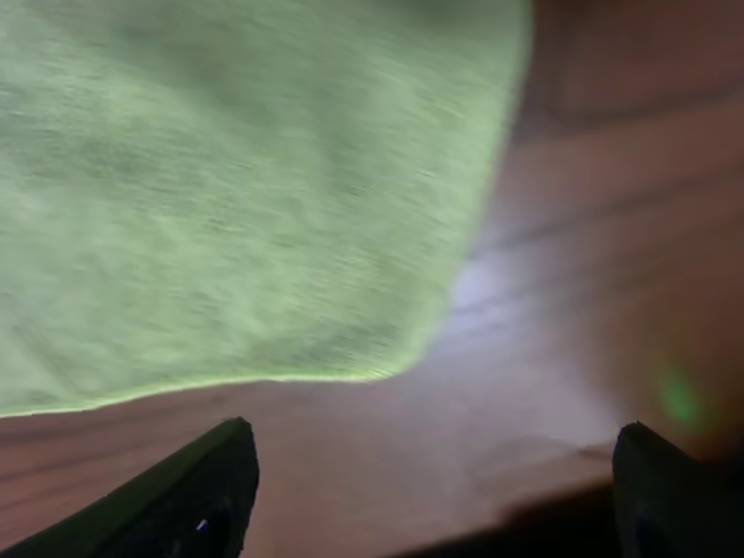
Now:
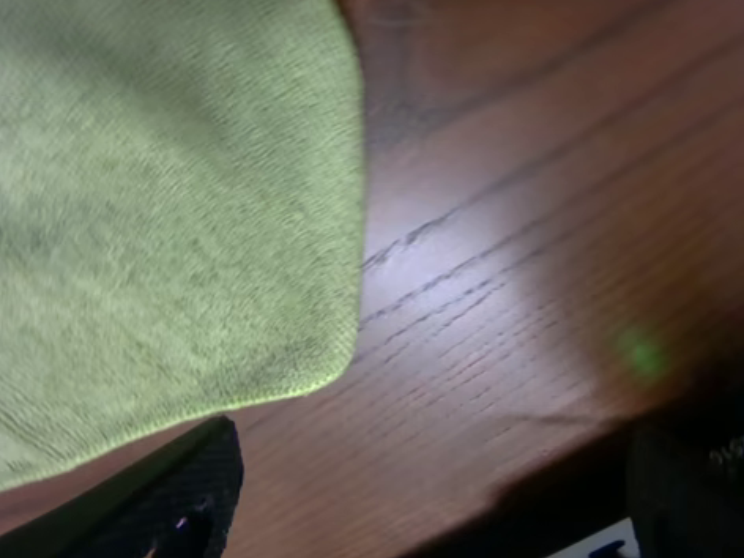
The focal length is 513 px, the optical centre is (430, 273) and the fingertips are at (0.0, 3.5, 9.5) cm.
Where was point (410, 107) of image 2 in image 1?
[551, 107]
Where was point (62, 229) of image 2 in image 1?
[159, 158]
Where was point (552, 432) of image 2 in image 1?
[583, 464]
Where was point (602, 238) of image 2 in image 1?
[690, 287]
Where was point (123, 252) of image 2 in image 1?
[215, 197]
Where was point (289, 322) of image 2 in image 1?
[370, 305]
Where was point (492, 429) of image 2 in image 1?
[526, 449]
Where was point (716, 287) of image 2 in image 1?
out of view
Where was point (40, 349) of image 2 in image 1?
[96, 279]
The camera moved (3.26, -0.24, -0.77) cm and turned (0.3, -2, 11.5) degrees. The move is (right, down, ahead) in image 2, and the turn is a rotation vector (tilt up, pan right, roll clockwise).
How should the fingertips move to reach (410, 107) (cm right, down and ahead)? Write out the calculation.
In image 1: (551, 107)
Lens distortion: small
Without the rotation = (551, 107) rotated by (-0.3, 2, -11.5) degrees = (534, 86)
Disparity in x = 534 - 410 = 124 px
Pixels from centre = 534 - 430 = 104 px
Depth = (focal length * move right - pixels from centre * move ahead) / disparity = (513 * 3.26 - 104 * (-0.77)) / 124 = (1672.38 - (-80.08)) / 124 = 1752.46 / 124 = 14.1 cm
Right of the camera = (x - centre x) * depth / focal length = (410 - 430) * 14.1 / 513 = -0.5 cm
Down from the camera = (y - centre y) * depth / focal length = (107 - 273) * 14.1 / 513 = -4.6 cm
Offset = (right, down, depth) - fingertips = (-0.5, -4.6, 14.1) - (0.0, 3.5, 9.5) = (-0.5, -8.1, 4.6) cm
Between the fingers? no
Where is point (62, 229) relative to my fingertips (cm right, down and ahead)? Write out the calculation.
In image 1: (159, 158)
Lens distortion: small
Without the rotation = (159, 158) rotated by (-0.3, 2, -11.5) degrees = (165, 216)
Disparity in x = 165 - 62 = 103 px
Pixels from centre = 165 - 430 = -265 px
Depth = (focal length * move right - pixels from centre * move ahead) / disparity = (513 * 3.26 - (-265) * (-0.77)) / 103 = (1672.38 - 204.05) / 103 = 1468.33 / 103 = 14.3 cm
Right of the camera ≈ -10.4 cm
Down from the camera ≈ -1.3 cm
Offset = (right, down, depth) - fingertips = (-10.4, -1.3, 14.3) - (0.0, 3.5, 9.5) = (-10.4, -4.8, 4.8) cm
Between the fingers? no
